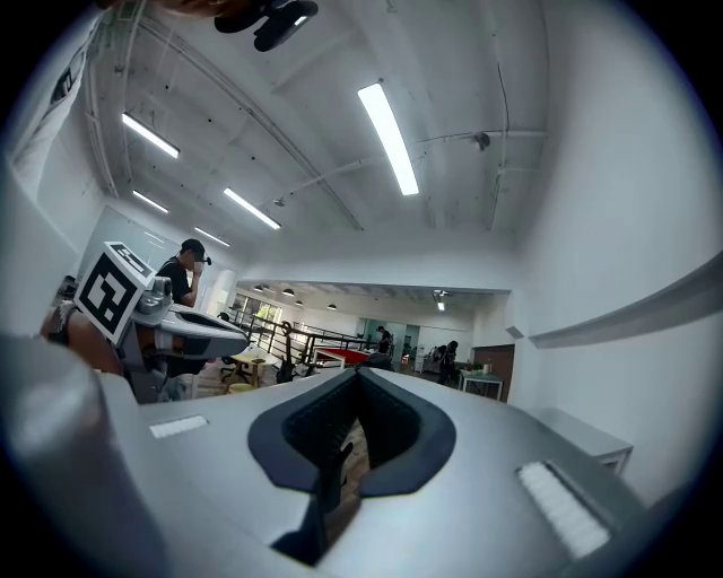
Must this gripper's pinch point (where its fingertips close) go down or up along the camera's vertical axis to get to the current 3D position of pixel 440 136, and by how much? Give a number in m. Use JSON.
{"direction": "up", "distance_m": 1.641}

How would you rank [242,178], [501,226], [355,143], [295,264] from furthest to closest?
[295,264] → [242,178] → [501,226] → [355,143]

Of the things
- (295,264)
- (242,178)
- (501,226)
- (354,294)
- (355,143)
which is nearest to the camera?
(355,143)

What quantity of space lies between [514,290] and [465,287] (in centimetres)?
70.4

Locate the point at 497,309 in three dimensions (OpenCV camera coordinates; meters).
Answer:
(2.988, 0.525, 3.064)

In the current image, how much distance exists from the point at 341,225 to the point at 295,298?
281.5 centimetres

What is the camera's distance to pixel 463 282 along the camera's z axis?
2.288 meters

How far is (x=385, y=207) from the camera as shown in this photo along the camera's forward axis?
291.5cm

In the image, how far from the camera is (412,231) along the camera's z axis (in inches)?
116.87

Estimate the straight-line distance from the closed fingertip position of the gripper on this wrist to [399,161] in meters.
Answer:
1.846

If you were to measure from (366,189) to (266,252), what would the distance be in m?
4.363

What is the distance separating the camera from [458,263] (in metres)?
2.406

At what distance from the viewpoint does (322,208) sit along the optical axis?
339.1 cm

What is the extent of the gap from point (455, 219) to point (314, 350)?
3.674 metres

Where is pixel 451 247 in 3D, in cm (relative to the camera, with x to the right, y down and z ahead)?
(149.6, -61.5, 253.3)

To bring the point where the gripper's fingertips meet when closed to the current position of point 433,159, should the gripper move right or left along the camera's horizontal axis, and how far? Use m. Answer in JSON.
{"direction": "right", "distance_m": 0.887}

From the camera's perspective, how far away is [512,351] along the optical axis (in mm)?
2310

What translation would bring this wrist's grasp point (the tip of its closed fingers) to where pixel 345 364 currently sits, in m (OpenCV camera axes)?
(-0.246, 1.372, 2.813)

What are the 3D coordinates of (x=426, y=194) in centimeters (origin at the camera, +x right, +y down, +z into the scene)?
(96.8, -130.9, 218.7)

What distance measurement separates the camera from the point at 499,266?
6.805ft

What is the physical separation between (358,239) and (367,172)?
1.480 m

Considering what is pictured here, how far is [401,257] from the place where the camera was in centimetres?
291.9

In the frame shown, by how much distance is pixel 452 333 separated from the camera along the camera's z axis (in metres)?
4.830

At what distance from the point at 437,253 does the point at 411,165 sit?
156.9 cm

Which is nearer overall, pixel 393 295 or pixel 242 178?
pixel 242 178

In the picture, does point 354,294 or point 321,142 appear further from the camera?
point 354,294

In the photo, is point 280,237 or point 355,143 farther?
point 280,237
